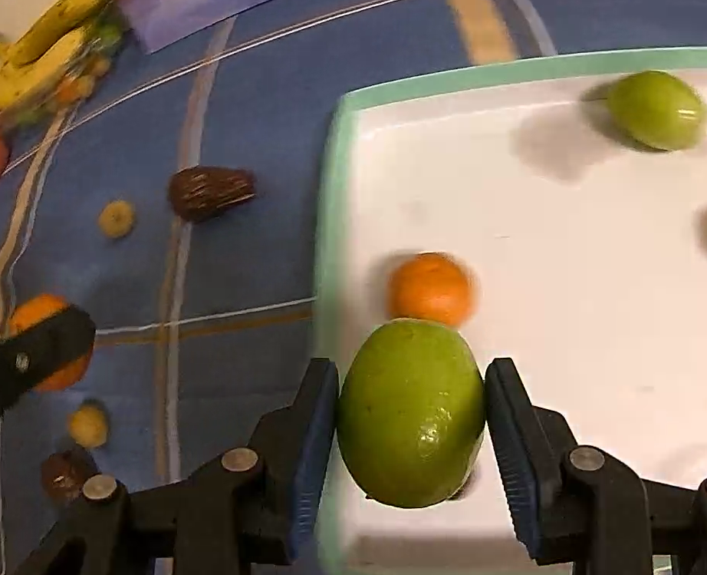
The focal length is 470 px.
Am I right that the spot at [438, 409] is closer to the camera than the small orange seen at [429, 289], or not? Answer yes or no.
Yes

How far is the spot at [263, 155] to the small orange seen at [429, 289]? A rough figure will do.
153 mm

How far is the large green fruit seen at [412, 411] to the spot at [438, 409]? A rough figure will do.
6 mm

how far the spot at [652, 77] from the spot at [576, 339]
A rough figure will do.
130 mm

How far back from the lens is the large green fruit seen at [412, 411]? A rough figure will do.
96 mm

